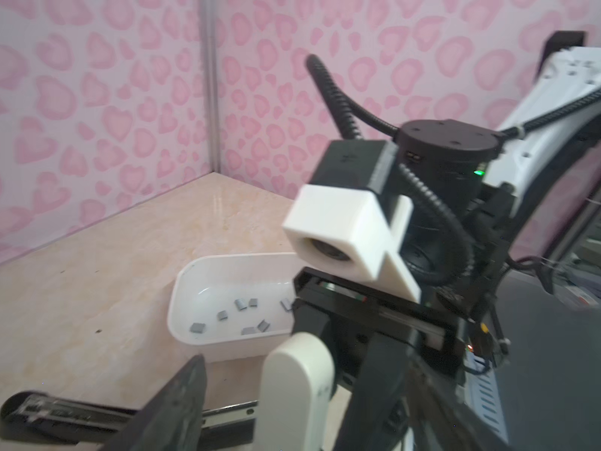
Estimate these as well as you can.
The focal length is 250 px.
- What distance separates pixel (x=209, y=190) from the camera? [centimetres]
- 78.6 cm
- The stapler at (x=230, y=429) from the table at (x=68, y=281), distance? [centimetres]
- 39.0 cm
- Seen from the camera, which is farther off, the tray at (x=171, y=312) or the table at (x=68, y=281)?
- The table
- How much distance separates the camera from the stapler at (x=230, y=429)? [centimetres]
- 28.8 cm
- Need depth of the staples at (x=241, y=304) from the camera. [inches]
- 17.6 in
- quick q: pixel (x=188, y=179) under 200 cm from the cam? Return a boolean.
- True
